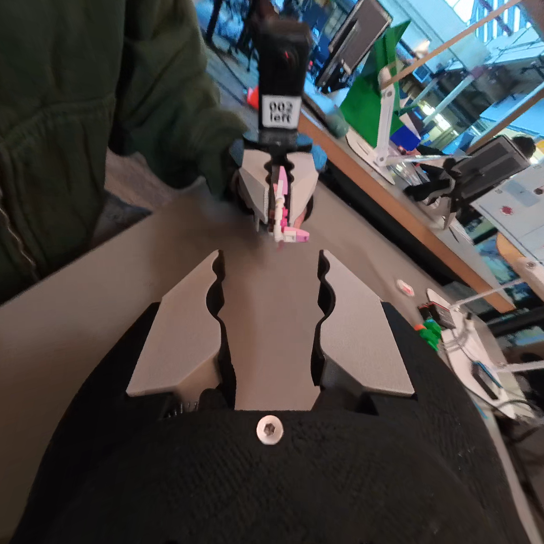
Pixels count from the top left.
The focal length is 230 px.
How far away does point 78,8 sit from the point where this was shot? Approximately 15.5cm.
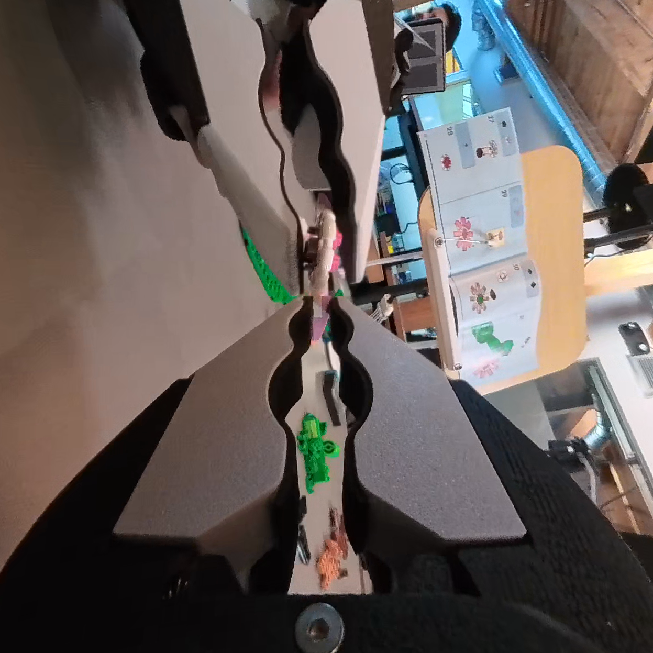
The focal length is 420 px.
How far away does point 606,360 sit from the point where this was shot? Approximately 389.2cm.
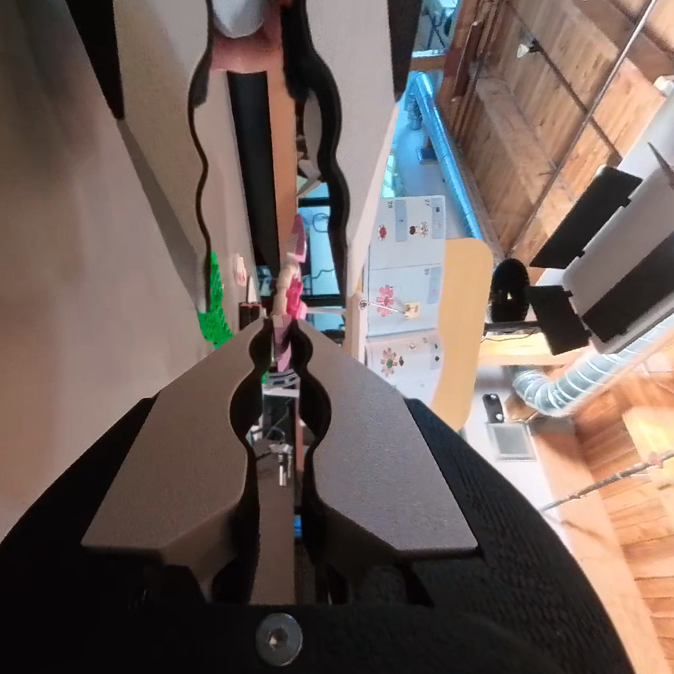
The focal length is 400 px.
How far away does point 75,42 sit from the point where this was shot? Approximately 14.4cm.
